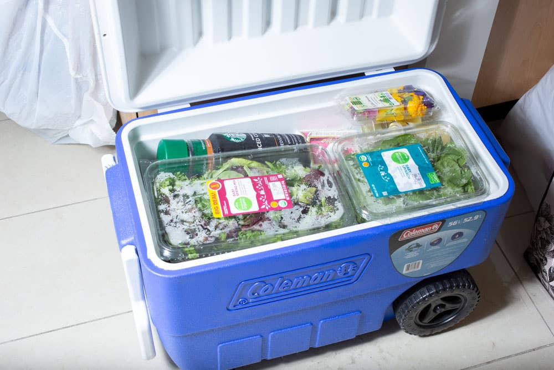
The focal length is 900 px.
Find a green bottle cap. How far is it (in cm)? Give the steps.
Pixel: (172, 149)
Opposite edges: (157, 150), (188, 148)
Size in the image = √((188 − 157)² + (150 − 148)²) = 31 px
Real size ≈ 4.8 cm
Distance = focal length × real size / size in the image = 900 × 4.8 / 31 = 139.4 cm
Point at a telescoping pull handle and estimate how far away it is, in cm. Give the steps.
Pixel: (128, 254)
Opposite edges: (108, 155), (150, 358)
Size in the image = √((150 − 108)² + (358 − 155)²) = 207 px
Real size ≈ 31.8 cm
Distance = focal length × real size / size in the image = 900 × 31.8 / 207 = 138.3 cm
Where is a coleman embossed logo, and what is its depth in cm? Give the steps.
Pixel: (298, 282)
Opposite edges: (227, 307), (369, 260)
Size in the image = √((369 − 227)² + (307 − 260)²) = 150 px
Real size ≈ 22.3 cm
Distance = focal length × real size / size in the image = 900 × 22.3 / 150 = 133.8 cm
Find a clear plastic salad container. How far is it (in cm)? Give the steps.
Pixel: (244, 199)
Opposite edges: (150, 211), (342, 187)
Size in the image = √((342 − 150)² + (211 − 187)²) = 193 px
Real size ≈ 29.2 cm
Distance = focal length × real size / size in the image = 900 × 29.2 / 193 = 136.2 cm
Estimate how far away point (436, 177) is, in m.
1.386
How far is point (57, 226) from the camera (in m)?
1.827
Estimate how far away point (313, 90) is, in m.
1.500
